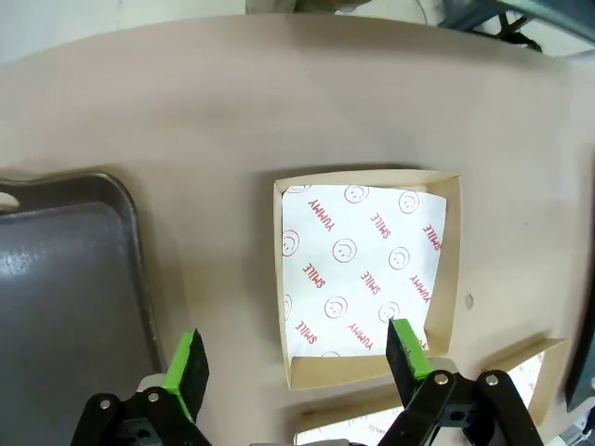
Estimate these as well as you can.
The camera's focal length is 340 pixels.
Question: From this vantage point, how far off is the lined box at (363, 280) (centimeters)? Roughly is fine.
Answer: 24 centimeters

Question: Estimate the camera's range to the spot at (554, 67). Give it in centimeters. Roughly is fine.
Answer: 26 centimeters

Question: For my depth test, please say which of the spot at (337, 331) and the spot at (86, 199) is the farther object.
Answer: The spot at (337, 331)

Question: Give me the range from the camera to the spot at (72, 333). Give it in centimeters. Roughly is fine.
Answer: 20 centimeters

